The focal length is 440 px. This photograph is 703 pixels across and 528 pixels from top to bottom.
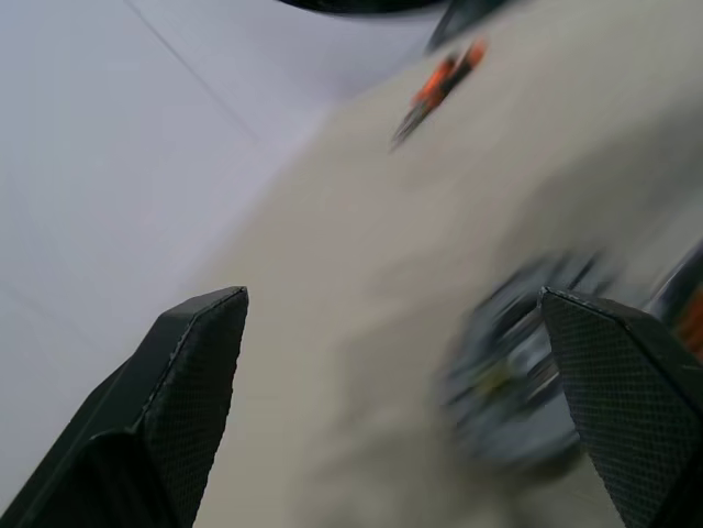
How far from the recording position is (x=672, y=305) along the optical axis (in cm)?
13.1

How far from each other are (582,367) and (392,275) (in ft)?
0.658

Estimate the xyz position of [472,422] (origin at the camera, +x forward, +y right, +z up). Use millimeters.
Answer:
(156, 44, -57)

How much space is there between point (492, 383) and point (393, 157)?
0.320m

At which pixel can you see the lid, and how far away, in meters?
(515, 373), 0.155 meters

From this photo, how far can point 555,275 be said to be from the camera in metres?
0.171

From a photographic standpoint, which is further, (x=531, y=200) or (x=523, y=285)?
(x=531, y=200)

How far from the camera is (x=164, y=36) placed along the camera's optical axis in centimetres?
65.2

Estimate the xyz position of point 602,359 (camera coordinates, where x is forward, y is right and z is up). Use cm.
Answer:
(8.0, 4.7, -1.7)

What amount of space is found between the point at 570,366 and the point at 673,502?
3.3 centimetres

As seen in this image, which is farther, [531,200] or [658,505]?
[531,200]

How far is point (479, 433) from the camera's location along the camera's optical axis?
15.0cm

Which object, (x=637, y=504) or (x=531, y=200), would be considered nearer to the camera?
(x=637, y=504)

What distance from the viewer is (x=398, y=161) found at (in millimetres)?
426

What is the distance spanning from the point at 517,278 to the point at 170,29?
0.698 m

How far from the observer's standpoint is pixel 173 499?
63 millimetres

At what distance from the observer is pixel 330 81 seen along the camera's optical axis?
82.1 cm

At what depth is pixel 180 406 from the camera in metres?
0.065
